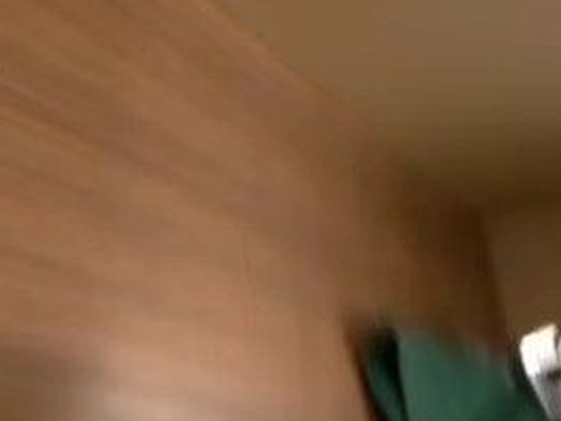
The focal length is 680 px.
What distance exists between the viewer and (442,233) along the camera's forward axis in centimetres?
97.5

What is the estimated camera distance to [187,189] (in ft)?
1.806

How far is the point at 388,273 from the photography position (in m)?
0.801

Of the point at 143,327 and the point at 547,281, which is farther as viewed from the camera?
the point at 547,281

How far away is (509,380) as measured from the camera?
2.601ft

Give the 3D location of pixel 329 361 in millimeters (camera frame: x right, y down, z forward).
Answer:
(45, 139, 645)

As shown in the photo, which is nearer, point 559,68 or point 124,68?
point 124,68

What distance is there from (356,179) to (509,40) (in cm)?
22.6

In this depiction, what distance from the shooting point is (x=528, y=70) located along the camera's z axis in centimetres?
78.8

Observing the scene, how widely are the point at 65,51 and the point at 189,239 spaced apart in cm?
17.1

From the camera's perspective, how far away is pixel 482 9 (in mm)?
696

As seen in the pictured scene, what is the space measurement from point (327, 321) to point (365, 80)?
0.969 ft

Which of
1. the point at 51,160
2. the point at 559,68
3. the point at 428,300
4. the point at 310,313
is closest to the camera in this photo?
the point at 51,160

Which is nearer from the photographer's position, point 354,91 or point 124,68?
point 124,68

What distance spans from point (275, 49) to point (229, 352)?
0.352 metres

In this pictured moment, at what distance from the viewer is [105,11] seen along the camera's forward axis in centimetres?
53.0

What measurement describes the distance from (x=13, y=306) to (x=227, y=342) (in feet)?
0.623

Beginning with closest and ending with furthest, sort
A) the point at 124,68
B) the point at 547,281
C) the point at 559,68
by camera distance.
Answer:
the point at 124,68 → the point at 559,68 → the point at 547,281

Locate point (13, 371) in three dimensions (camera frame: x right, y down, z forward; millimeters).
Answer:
(-151, 91, 380)

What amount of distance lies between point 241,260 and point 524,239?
642 mm

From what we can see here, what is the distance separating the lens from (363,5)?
0.685 m

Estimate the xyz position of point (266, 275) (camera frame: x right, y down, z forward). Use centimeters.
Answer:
(-1.3, 5.6, 60.4)

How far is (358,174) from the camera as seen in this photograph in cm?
81.3
